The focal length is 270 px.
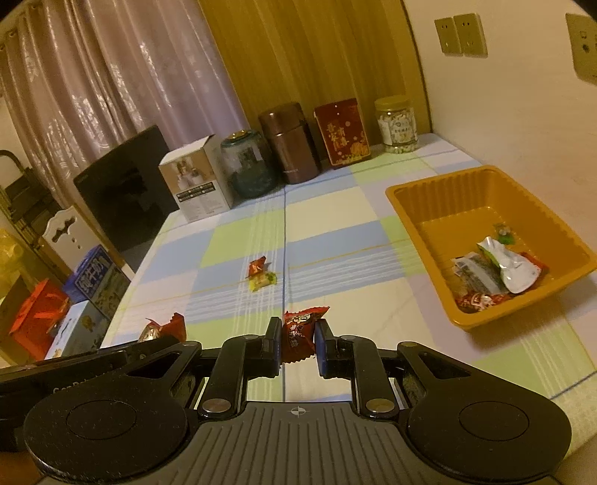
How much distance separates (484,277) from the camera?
273mm

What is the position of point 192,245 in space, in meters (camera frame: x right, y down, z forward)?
(-0.239, -0.030, 0.612)

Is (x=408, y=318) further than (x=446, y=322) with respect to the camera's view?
Yes

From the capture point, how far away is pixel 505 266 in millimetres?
261

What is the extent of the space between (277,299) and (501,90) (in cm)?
53.8

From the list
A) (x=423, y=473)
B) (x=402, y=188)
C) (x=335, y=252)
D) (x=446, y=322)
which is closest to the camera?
(x=423, y=473)

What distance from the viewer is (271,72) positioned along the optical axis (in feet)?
1.946

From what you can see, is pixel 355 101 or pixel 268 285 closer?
pixel 268 285

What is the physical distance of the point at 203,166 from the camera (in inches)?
24.19

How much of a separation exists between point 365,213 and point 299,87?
1.299 ft

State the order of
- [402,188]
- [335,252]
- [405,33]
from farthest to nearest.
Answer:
[405,33]
[335,252]
[402,188]

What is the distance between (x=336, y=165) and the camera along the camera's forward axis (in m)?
0.669

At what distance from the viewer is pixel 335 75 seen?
0.604 meters

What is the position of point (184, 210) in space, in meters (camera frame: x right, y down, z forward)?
(-0.295, -0.128, 0.689)

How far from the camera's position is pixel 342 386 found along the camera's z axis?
10.59 inches

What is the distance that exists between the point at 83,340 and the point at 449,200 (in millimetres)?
1038

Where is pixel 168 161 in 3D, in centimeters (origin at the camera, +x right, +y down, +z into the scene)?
(-31.3, -23.6, 60.2)

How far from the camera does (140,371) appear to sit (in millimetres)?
70

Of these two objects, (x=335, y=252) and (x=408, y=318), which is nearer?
(x=408, y=318)

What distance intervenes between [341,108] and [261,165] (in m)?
0.238

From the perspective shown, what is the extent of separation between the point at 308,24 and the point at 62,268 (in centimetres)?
148.9

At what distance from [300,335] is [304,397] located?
0.182 metres

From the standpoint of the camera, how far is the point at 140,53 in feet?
3.529
